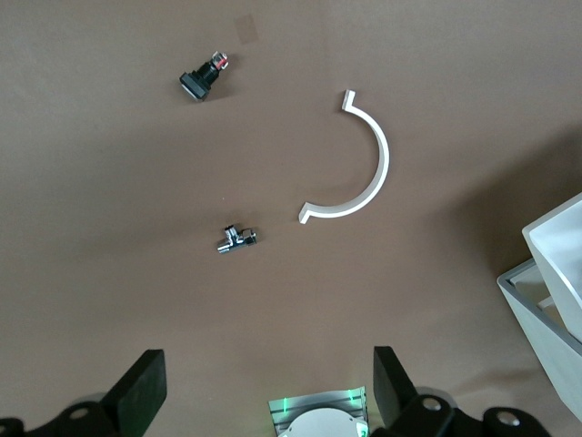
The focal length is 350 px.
Which gripper-frame move puts the fingers right at the white curved strip near [310, 209]? I need it in cm. Answer in a sentence. -> It needs 3.4 centimetres right, 4.9 centimetres up and 36.0 centimetres forward.
